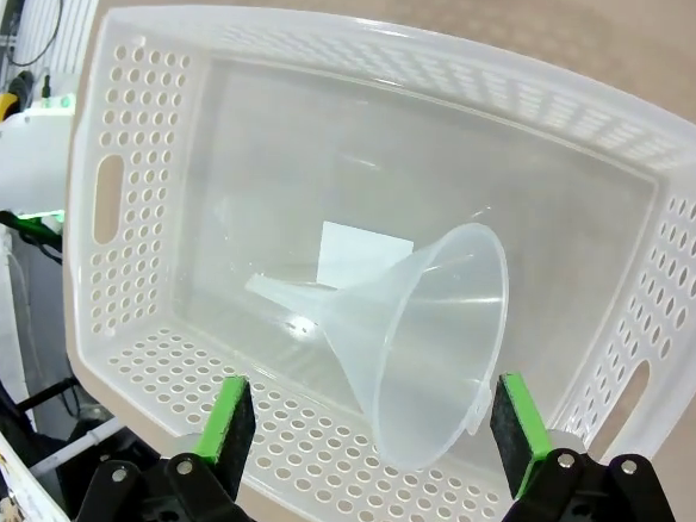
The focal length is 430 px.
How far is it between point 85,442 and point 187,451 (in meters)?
1.61

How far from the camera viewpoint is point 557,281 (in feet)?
0.62

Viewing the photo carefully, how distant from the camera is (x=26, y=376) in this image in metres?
2.40

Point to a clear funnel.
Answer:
[441,325]

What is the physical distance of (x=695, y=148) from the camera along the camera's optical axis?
96mm

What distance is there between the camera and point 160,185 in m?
0.25

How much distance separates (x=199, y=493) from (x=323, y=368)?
6.84 inches

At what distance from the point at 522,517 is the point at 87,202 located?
0.24 metres

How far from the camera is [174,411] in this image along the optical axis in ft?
0.73

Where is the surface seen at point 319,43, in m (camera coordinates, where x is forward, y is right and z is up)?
(0.155, -0.011, 0.085)

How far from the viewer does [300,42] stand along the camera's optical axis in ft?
0.53

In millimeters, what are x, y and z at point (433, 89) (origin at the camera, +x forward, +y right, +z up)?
(184, 38, 78)

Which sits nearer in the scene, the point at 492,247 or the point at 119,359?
the point at 492,247

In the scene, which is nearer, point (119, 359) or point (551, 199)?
point (551, 199)

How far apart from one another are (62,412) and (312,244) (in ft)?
9.17

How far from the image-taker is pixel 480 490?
0.22m

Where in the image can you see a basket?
(368, 53)

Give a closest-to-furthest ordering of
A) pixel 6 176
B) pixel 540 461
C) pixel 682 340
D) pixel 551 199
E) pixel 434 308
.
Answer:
pixel 540 461 → pixel 682 340 → pixel 551 199 → pixel 434 308 → pixel 6 176

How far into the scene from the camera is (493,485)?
22.3 centimetres
